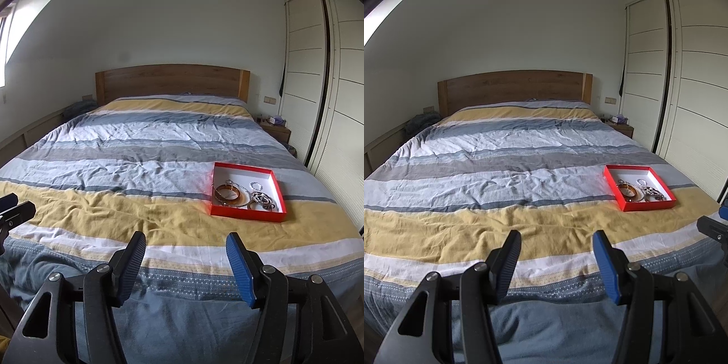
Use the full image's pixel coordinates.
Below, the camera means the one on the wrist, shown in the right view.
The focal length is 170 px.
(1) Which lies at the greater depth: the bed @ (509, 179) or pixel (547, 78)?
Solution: Pixel (547, 78).
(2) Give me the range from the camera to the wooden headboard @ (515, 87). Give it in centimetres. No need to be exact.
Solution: About 172 centimetres.
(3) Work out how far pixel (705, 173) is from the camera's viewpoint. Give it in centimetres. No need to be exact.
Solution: About 94 centimetres.
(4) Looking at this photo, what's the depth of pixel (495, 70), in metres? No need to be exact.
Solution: About 1.61 metres.
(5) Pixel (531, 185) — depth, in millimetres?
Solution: About 553 millimetres.
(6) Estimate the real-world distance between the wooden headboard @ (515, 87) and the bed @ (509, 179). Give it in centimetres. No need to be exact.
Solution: About 159 centimetres.
